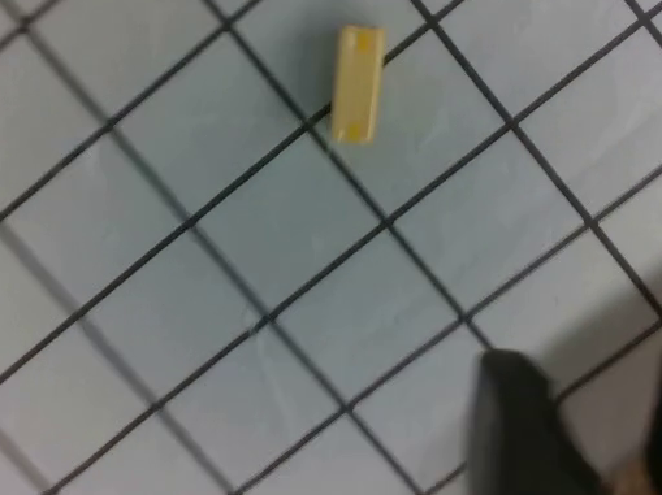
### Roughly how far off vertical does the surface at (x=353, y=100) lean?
69°

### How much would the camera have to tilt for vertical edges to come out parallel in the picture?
81°

